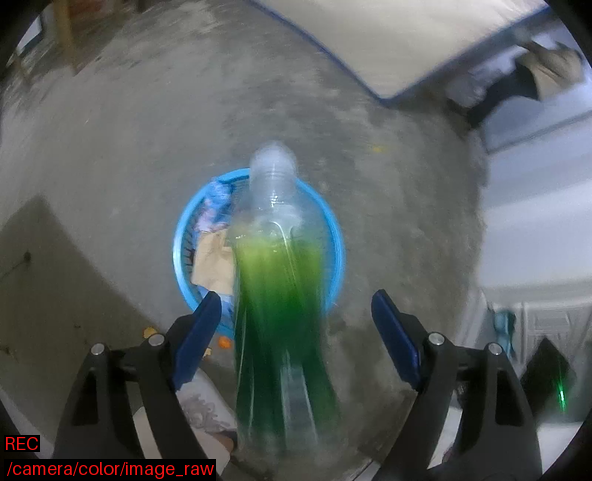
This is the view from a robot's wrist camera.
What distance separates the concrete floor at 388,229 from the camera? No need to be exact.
69 centimeters
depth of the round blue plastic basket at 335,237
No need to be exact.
34 centimeters
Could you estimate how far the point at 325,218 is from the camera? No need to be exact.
34 centimeters
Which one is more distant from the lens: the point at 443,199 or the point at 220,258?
the point at 443,199
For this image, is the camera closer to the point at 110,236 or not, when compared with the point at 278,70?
yes
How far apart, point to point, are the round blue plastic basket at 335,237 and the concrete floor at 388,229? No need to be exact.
42 centimeters
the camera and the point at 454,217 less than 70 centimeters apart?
no
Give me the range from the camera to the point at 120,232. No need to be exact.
38 centimeters
